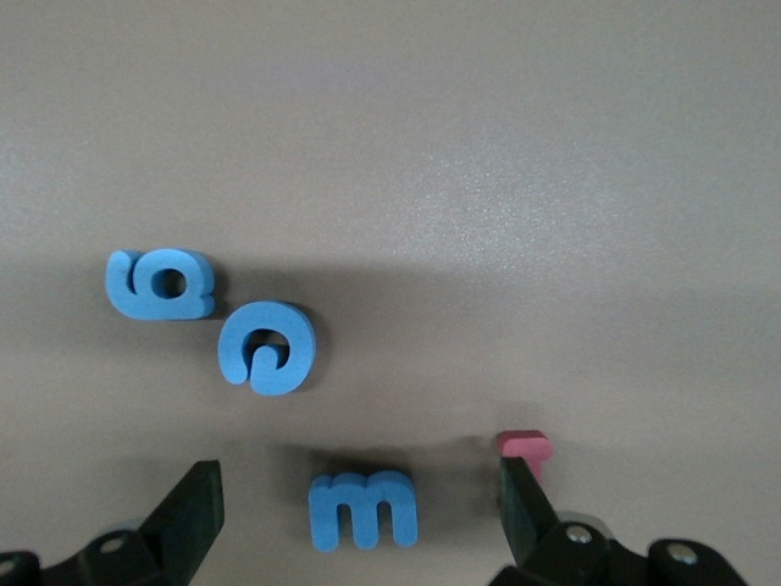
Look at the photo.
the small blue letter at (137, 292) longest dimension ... 3.4 cm.
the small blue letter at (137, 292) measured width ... 2.3 cm.
